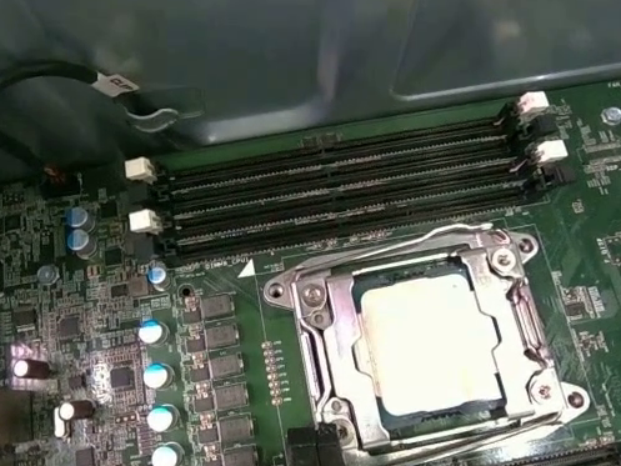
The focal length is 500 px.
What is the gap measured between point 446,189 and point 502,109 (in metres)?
0.038

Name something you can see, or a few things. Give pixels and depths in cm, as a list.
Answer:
- cpu (430, 336): 16.8 cm

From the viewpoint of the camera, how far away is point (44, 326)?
171 mm

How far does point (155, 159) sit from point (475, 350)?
137mm

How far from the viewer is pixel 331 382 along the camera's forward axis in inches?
6.53

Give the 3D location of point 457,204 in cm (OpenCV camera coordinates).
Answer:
(5.5, -1.1, 19.0)

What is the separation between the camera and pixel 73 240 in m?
0.173

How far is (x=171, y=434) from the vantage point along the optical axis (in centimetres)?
16.1

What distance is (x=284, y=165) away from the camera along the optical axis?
0.192 metres

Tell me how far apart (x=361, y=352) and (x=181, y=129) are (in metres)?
0.106

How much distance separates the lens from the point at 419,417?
164mm

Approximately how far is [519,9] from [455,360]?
0.115m

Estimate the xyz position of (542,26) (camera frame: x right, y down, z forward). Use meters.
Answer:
(0.079, -0.070, 0.174)

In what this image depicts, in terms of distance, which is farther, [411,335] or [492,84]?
[492,84]

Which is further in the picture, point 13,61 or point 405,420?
point 405,420

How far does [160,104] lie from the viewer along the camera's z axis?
0.566ft

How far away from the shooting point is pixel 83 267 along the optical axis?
179 mm

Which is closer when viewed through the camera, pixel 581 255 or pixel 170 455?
pixel 170 455
